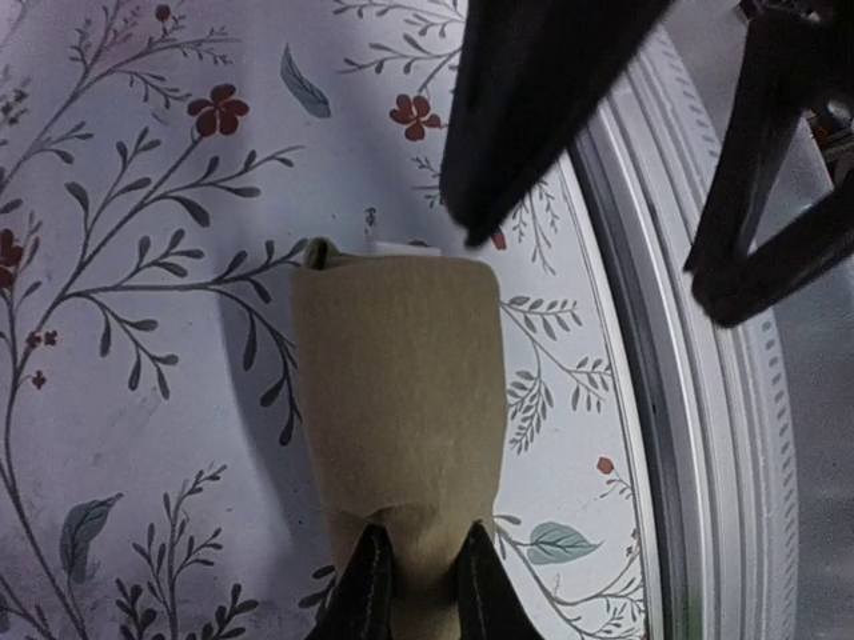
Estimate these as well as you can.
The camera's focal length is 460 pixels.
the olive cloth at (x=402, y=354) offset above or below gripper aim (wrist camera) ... Up by 0.046 meters.
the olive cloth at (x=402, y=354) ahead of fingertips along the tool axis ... 0.008 meters.
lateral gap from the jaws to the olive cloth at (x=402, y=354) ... Left by 0.004 meters.
